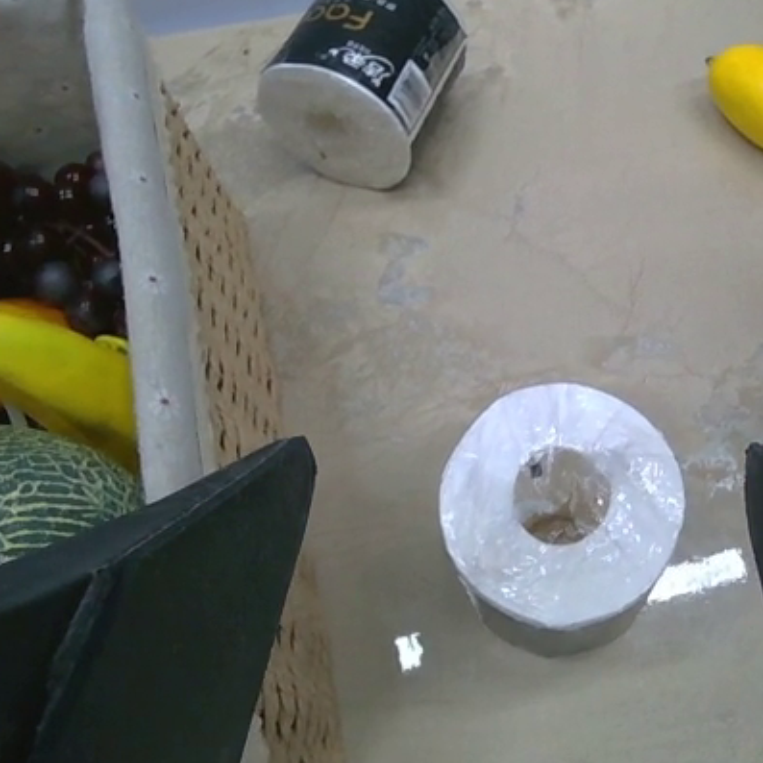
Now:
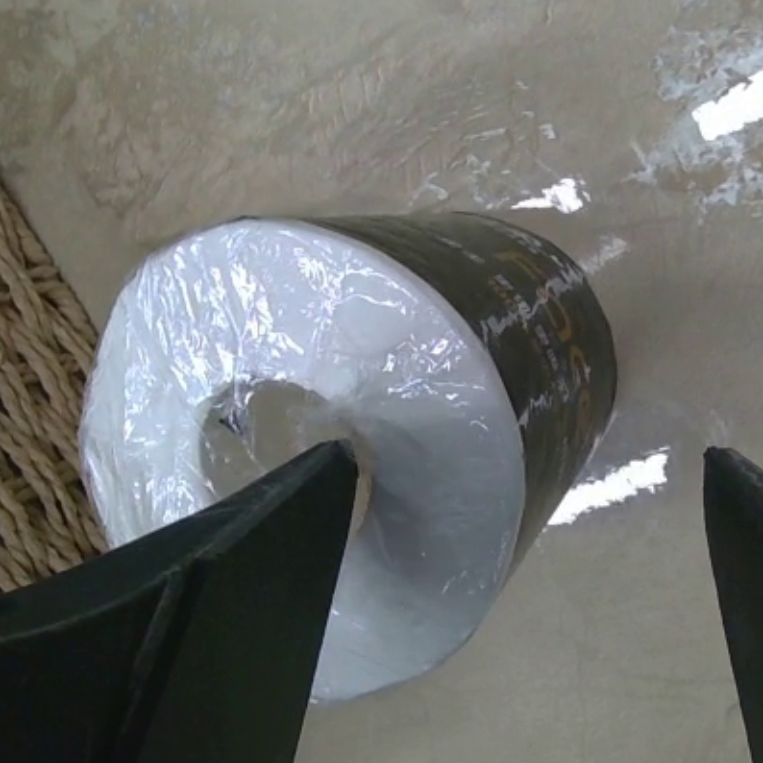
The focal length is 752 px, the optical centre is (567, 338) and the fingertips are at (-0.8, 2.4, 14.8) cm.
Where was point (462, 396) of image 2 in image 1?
[666, 469]
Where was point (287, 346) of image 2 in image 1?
[586, 428]
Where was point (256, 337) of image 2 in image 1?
[570, 425]
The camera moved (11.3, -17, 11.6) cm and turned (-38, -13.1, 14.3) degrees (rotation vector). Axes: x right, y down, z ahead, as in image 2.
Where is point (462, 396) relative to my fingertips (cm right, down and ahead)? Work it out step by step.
In image 1: (666, 469)
Lens distortion: small
With the camera's turn undone = (666, 469) rotated by (38, 13.1, -14.3) degrees = (845, -133)
Parallax in y = -133 - 396 = -529 px
Pixels from centre = -133 - 338 = -471 px
Depth = (focal length * move down - pixels from centre * move ahead) / parallax = (752 * (-17) - (-471) * 11.6) / (-529) = (-12784 - (-5463.6)) / (-529) = -7320.4 / (-529) = 13.8 cm
Right of the camera = (x - centre x) * depth / focal length = (462 - 567) * 13.8 / 752 = -1.9 cm
Down from the camera = (y - centre y) * depth / focal length = (396 - 338) * 13.8 / 752 = 1.1 cm
Offset = (right, down, depth) - fingertips = (-1.9, 1.1, 13.8) - (-0.8, 2.4, 14.8) = (-1.1, -1.3, -1.0) cm
Between the fingers? maybe
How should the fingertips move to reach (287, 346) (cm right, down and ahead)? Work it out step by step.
In image 1: (586, 428)
Lens distortion: small
With the camera's turn undone = (586, 428) rotated by (38, 13.1, -14.3) degrees = (739, -157)
Parallax in y = -157 - 346 = -503 px
Pixels from centre = -157 - 338 = -495 px
Depth = (focal length * move down - pixels from centre * move ahead) / parallax = (752 * (-17) - (-495) * 11.6) / (-503) = (-12784 - (-5742)) / (-503) = -7042 / (-503) = 14.0 cm
Right of the camera = (x - centre x) * depth / focal length = (287 - 567) * 14.0 / 752 = -5.2 cm
Down from the camera = (y - centre y) * depth / focal length = (346 - 338) * 14.0 / 752 = 0.1 cm
Offset = (right, down, depth) - fingertips = (-5.2, 0.1, 14.0) - (-0.8, 2.4, 14.8) = (-4.4, -2.3, -0.8) cm
Between the fingers? no
